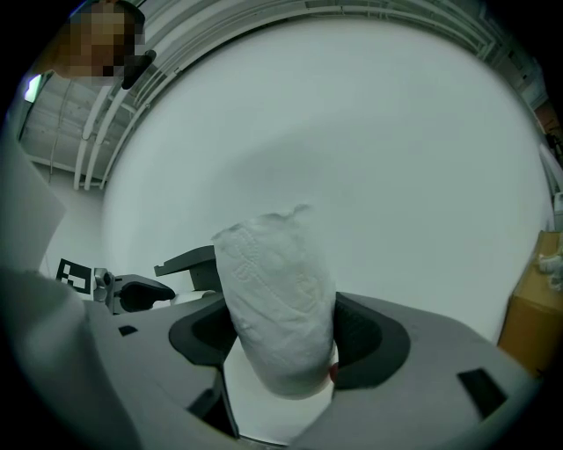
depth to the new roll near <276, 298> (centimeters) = 7.5
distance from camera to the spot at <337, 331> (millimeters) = 83
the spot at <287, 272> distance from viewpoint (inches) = 2.9
